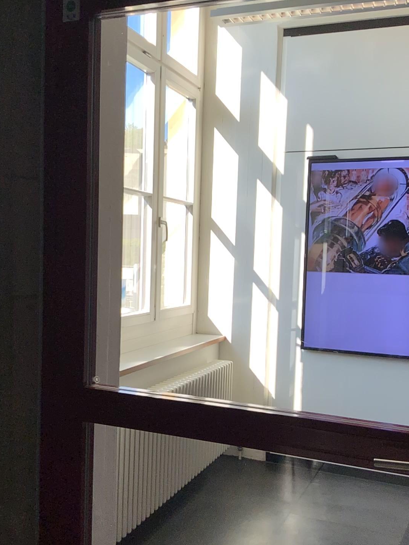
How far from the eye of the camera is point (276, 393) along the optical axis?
13.6 feet

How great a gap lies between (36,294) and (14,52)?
24.0 inches

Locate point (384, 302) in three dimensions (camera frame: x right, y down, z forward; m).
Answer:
(1.13, 0.19, 3.82)

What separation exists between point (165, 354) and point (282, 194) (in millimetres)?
1329

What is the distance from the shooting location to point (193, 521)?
3.23 metres

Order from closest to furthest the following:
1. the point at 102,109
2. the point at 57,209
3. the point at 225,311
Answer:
the point at 57,209
the point at 102,109
the point at 225,311

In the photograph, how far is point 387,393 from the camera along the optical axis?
3.86m

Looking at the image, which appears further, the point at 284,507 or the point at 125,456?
the point at 284,507

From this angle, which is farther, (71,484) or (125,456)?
(125,456)

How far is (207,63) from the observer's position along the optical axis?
13.9ft

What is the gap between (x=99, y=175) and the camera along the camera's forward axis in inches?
79.5

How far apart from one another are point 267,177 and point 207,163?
0.45 m

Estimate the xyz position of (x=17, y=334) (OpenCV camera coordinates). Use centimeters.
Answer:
(-49, 16, 158)

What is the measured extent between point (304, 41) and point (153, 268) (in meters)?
1.79

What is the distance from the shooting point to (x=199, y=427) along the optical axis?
147 centimetres

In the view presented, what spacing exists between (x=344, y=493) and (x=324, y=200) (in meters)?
1.85

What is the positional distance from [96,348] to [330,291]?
7.64 ft

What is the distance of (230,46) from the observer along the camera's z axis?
4.21 meters

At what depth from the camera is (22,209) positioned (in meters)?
1.57

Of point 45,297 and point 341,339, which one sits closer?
point 45,297

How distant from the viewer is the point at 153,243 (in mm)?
4105

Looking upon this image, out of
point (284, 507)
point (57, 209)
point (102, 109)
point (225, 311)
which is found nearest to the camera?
point (57, 209)

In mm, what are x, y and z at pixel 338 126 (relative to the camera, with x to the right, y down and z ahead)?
(869, -943, 3964)
